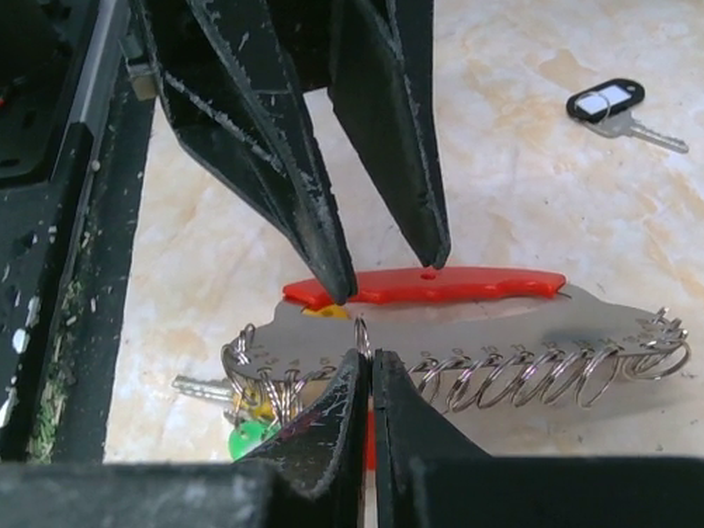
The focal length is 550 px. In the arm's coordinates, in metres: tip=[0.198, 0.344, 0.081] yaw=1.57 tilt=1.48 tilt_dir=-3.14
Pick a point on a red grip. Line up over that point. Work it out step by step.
Red grip: pixel (411, 284)
Spot straight below the gripper: (388, 448)
Error right in the image ≈ 0.011 m
Error up in the image ≈ 0.056 m
Image right, in the arm's axes = (cos(yaw), sin(yaw)) = (cos(1.57), sin(1.57)) = (0.001, 1.000)
Image up, in the arm's axes = (-sin(yaw), cos(yaw)) = (-1.000, 0.001)
Move = error right × image right + error up × image up = 0.011 × (0.001, 1.000) + 0.056 × (-1.000, 0.001) = (-0.056, 0.011) m
Target = tip + move = (0.198, 0.344) + (-0.056, 0.011) = (0.142, 0.355) m
Length of the move = √((-0.056)² + 0.011²) = 0.057 m
Lined up before the move (within 0.02 m)? 0.057 ≥ 0.02, so no
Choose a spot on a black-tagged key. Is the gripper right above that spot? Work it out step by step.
Black-tagged key: pixel (607, 100)
Spot straight below the gripper: (388, 448)
Error right in the image ≈ 0.117 m
Error up in the image ≈ 0.176 m
Image right, in the arm's axes = (cos(yaw), sin(yaw)) = (cos(1.57), sin(1.57)) = (0.001, 1.000)
Image up, in the arm's axes = (-sin(yaw), cos(yaw)) = (-1.000, 0.001)
Move = error right × image right + error up × image up = 0.117 × (0.001, 1.000) + 0.176 × (-1.000, 0.001) = (-0.176, 0.117) m
Target = tip + move = (0.198, 0.344) + (-0.176, 0.117) = (0.022, 0.461) m
Length of the move = √((-0.176)² + 0.117²) = 0.211 m
Lined up (within 0.02 m)? 0.211 ≥ 0.02, so no
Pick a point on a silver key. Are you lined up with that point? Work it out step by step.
Silver key: pixel (620, 125)
Spot straight below the gripper: (388, 448)
Error right in the image ≈ 0.124 m
Error up in the image ≈ 0.166 m
Image right, in the arm's axes = (cos(yaw), sin(yaw)) = (cos(1.57), sin(1.57)) = (0.001, 1.000)
Image up, in the arm's axes = (-sin(yaw), cos(yaw)) = (-1.000, 0.001)
Move = error right × image right + error up × image up = 0.124 × (0.001, 1.000) + 0.166 × (-1.000, 0.001) = (-0.166, 0.124) m
Target = tip + move = (0.198, 0.344) + (-0.166, 0.124) = (0.032, 0.468) m
Length of the move = √((-0.166)² + 0.124²) = 0.207 m
Lined up (within 0.02 m)? 0.207 ≥ 0.02, so no
